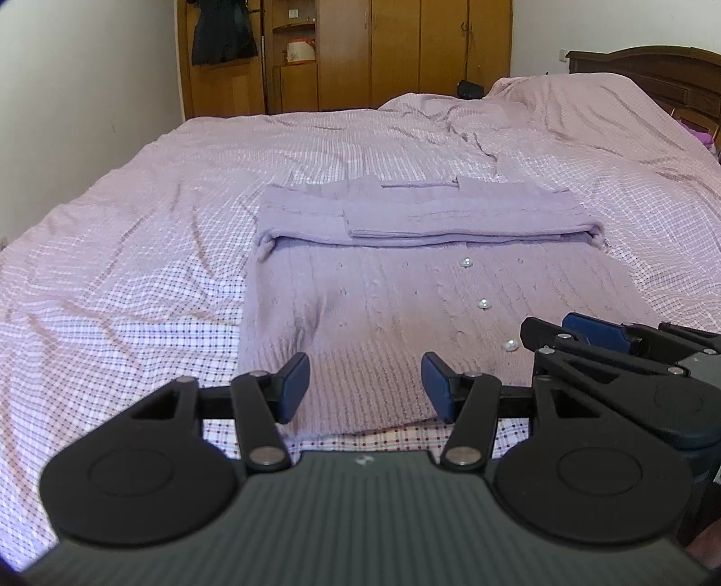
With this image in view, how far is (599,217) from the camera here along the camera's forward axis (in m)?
0.481

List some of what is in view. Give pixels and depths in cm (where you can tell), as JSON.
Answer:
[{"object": "wooden wardrobe", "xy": [361, 53], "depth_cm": 230.1}, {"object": "small lilac knitted cardigan", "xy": [383, 306], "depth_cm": 29.6}, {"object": "dark coat", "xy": [223, 31], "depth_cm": 231.3}, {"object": "bed", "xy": [135, 270], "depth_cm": 34.3}, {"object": "dark headboard", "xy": [654, 72]}]

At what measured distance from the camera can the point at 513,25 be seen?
2.169 m

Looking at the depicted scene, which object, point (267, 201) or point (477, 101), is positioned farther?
point (477, 101)

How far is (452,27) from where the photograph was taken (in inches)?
86.47

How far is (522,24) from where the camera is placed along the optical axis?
2.035m

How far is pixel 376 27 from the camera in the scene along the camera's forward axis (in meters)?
2.170

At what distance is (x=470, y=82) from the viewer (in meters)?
2.483

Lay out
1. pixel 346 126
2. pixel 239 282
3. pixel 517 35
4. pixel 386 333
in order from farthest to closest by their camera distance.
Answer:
pixel 517 35 > pixel 346 126 > pixel 239 282 > pixel 386 333

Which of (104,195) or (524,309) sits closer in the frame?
(524,309)

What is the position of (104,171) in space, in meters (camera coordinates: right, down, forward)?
(-1.923, -0.800, 1.814)

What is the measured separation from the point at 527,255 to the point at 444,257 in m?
0.107

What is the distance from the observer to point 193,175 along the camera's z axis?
0.633 meters

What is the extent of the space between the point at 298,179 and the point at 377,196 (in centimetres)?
16.8

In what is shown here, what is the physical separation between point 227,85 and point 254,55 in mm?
428

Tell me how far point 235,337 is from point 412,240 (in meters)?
0.230

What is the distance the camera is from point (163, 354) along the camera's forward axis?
24.1 centimetres

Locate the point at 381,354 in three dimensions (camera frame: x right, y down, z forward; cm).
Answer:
(1.0, 5.4, 23.9)
